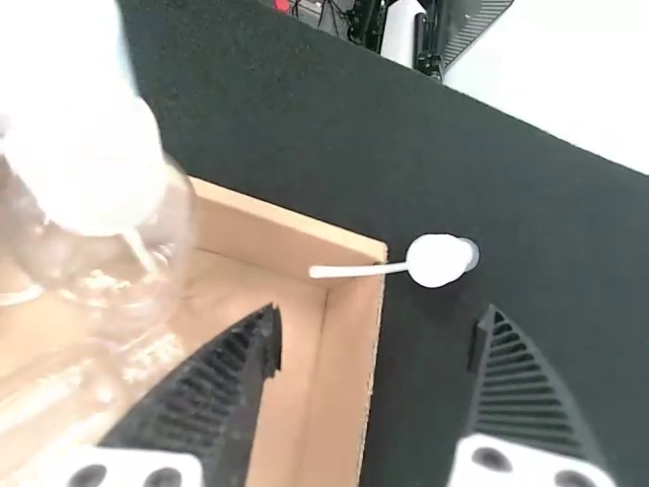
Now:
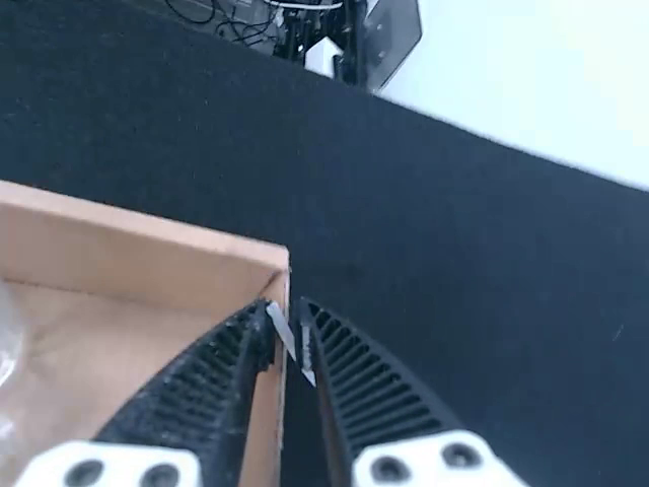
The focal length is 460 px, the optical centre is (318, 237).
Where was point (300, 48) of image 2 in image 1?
[382, 3]
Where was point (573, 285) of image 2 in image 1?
[621, 282]
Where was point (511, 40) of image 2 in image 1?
[604, 20]
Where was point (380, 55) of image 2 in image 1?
[466, 16]
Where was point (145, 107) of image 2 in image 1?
[268, 94]
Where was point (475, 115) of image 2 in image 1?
[554, 93]
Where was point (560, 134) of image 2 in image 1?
[638, 126]
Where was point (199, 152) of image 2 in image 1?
[308, 138]
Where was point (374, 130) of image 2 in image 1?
[459, 124]
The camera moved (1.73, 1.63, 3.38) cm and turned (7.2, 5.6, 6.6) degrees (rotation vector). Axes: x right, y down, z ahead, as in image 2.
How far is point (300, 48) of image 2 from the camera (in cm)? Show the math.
Match in image 1: (382, 3)
Lens distortion: small
With the camera's turn undone = (382, 3) rotated by (-7.2, -5.6, -6.6) degrees = (312, 70)
Parallax in y = 70 − 48 = 22 px
Pixels from centre = 70 − 237 = -167 px
Depth = (focal length × move down − pixels from centre × move ahead) ÷ parallax = (460 × 1.63 − (-167) × 3.38) ÷ 22 = (749.8 − (-564.46)) ÷ 22 = 1314.26 ÷ 22 = 59.7 cm
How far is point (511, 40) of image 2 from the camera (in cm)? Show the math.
Match in image 1: (604, 20)
Lens distortion: small
With the camera's turn undone = (604, 20) rotated by (-7.2, -5.6, -6.6) degrees = (512, 70)
Parallax in y = 70 − 40 = 30 px
Pixels from centre = 70 − 237 = -167 px
Depth = (focal length × move down − pixels from centre × move ahead) ÷ parallax = (460 × 1.63 − (-167) × 3.38) ÷ 30 = (749.8 − (-564.46)) ÷ 30 = 1314.26 ÷ 30 = 43.8 cm
